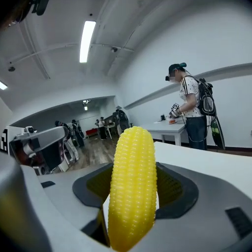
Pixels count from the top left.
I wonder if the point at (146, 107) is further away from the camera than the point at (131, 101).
No.
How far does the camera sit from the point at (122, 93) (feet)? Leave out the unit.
10.4
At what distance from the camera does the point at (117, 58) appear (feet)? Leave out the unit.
6.8
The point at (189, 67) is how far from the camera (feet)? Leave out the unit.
2.9
